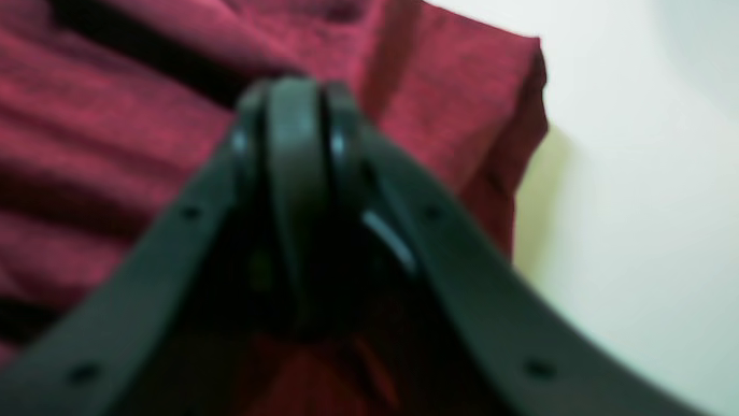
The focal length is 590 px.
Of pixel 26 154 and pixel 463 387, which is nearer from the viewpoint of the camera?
pixel 463 387

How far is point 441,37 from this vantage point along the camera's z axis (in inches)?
6.99

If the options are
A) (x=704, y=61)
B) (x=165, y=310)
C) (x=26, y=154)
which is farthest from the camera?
(x=704, y=61)

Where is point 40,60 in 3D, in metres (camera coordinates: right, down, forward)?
(-0.094, -0.042, 0.158)

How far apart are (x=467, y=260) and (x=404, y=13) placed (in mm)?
118

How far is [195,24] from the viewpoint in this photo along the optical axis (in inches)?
6.17

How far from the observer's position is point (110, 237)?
6.22 inches

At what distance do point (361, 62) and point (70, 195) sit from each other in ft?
0.289

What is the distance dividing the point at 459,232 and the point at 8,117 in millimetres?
136

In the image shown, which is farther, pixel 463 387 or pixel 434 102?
pixel 434 102

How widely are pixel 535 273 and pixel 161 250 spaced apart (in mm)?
137

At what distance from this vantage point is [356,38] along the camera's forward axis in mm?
170

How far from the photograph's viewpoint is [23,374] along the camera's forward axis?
0.055 m

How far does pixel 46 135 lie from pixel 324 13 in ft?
0.285

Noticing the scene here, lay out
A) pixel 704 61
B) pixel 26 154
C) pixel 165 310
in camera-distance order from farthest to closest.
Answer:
pixel 704 61, pixel 26 154, pixel 165 310

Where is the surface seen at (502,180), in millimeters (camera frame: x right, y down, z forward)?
(39, -9, 180)

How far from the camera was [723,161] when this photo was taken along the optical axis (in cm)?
20.4

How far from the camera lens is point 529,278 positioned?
0.187m

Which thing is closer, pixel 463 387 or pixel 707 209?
pixel 463 387

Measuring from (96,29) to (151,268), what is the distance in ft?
0.390

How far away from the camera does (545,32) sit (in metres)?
0.199

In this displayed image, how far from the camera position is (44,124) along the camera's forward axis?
155 mm

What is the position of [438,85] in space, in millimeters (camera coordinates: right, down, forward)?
(20, -36, 174)
